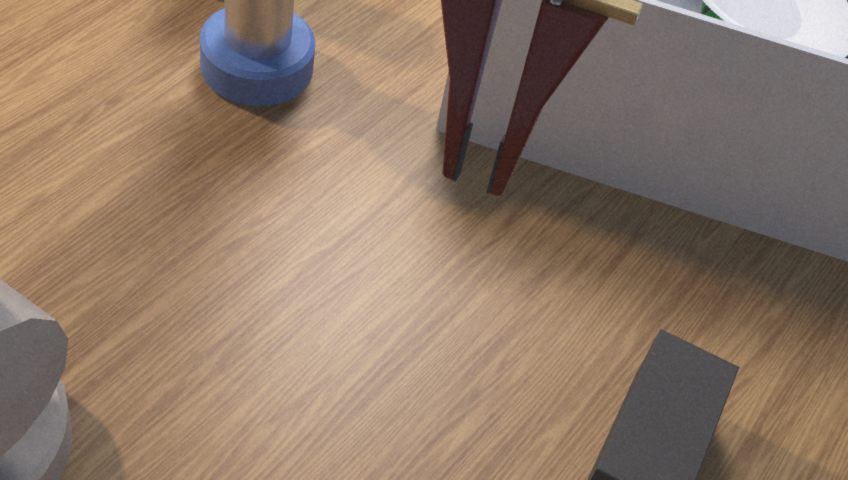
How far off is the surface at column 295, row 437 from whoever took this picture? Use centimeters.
68.5 centimetres
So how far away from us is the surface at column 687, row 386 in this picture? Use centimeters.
68.2 centimetres
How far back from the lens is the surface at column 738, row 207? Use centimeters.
83.4 centimetres
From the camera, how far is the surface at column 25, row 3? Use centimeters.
88.9 centimetres
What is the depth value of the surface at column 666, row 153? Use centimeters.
81.6 centimetres
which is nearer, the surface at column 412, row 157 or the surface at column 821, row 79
The surface at column 821, row 79
